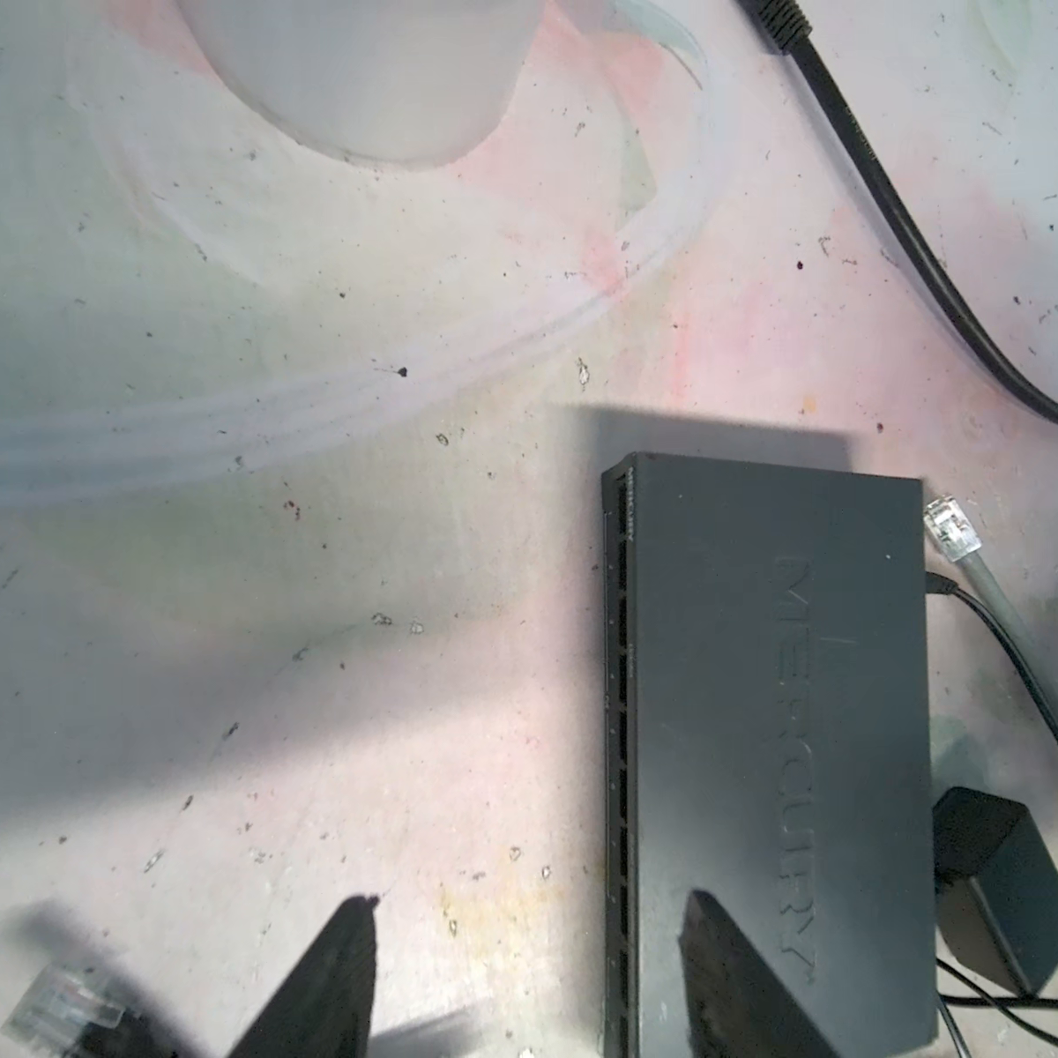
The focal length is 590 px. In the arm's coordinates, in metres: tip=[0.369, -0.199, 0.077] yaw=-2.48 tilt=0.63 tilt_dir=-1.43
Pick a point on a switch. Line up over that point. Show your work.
Switch: pixel (767, 733)
Where the gripper would land: (431, 801)
Gap right in the picture ≈ 0.089 m
Gap up in the picture ≈ 0.015 m
Picture right, in the arm's axes = (cos(yaw), sin(yaw)) = (cos(-2.48), sin(-2.48)) = (-0.789, -0.614)
Picture up, in the arm's axes = (-sin(yaw), cos(yaw)) = (0.614, -0.789)
Move = gap right × picture right + gap up × picture up = 0.089 × (-0.789, -0.614) + 0.015 × (0.614, -0.789) = (-0.061, -0.066) m
Target = tip + move = (0.369, -0.199) + (-0.061, -0.066) = (0.308, -0.265) m
Distance to move = √((-0.061)² + (-0.066)²) = 0.090 m
Lined up before moving (within 0.02 m)? 0.090 ≥ 0.02, so no
